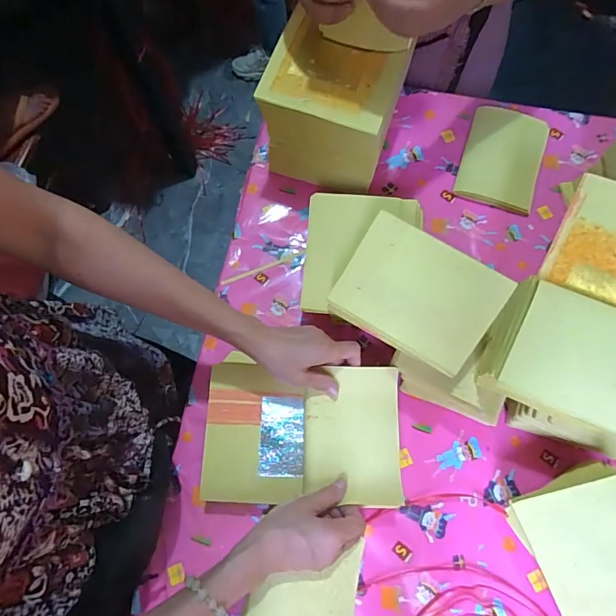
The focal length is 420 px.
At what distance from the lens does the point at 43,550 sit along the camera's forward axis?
31.0 cm

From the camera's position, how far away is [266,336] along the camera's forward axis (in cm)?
45.7

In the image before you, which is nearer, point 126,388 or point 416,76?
point 126,388

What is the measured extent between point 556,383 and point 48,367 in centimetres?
46.5

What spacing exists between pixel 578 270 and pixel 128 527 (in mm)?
527

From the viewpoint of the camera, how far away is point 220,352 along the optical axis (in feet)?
1.95

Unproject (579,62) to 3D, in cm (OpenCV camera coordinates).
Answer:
(79.2, -71.9, 122.0)

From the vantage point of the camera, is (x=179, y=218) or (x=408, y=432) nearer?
(x=408, y=432)

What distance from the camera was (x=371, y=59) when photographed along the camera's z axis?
1.723ft

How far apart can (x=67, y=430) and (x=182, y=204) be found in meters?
1.28

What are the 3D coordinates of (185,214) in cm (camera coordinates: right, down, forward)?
(-43.3, -33.1, 147.6)

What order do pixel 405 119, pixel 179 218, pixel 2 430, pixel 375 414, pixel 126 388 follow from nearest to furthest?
1. pixel 2 430
2. pixel 126 388
3. pixel 375 414
4. pixel 405 119
5. pixel 179 218

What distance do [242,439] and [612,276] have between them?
44.6 cm

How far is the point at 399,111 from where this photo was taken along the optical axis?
0.68m

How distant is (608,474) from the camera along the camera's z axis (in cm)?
45.3

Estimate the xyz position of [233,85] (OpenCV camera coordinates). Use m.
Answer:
(-0.288, -0.858, 1.613)

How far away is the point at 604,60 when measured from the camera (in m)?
1.20

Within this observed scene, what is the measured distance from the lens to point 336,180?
2.044 ft

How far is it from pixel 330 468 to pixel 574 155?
0.61 m

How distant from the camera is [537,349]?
0.43 metres

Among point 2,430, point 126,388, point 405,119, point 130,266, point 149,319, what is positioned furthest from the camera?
point 149,319

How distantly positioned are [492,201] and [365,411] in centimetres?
37.7

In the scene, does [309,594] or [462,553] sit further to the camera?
[462,553]
